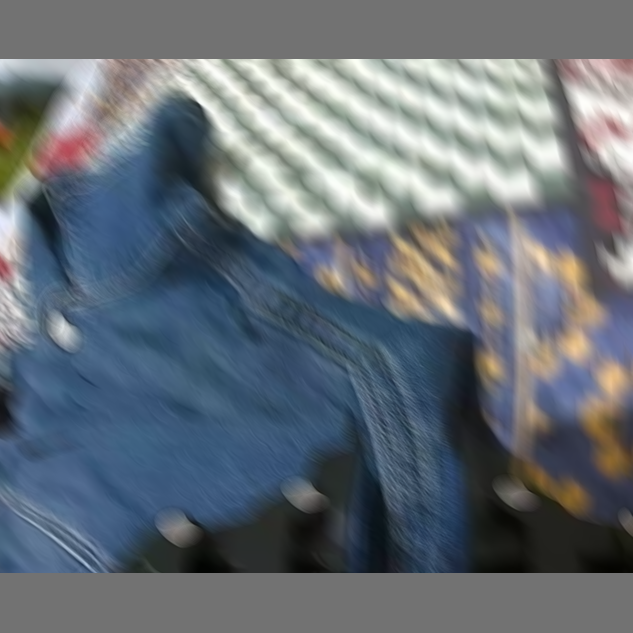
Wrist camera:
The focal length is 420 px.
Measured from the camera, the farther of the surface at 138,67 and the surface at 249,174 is the surface at 138,67.
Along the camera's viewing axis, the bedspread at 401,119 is 187 mm out.
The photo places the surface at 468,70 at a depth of 179 mm.
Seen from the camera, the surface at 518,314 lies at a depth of 123 mm.
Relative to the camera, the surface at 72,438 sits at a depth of 188 mm.
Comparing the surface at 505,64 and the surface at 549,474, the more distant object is the surface at 505,64.
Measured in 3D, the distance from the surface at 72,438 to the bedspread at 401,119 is 236 mm.
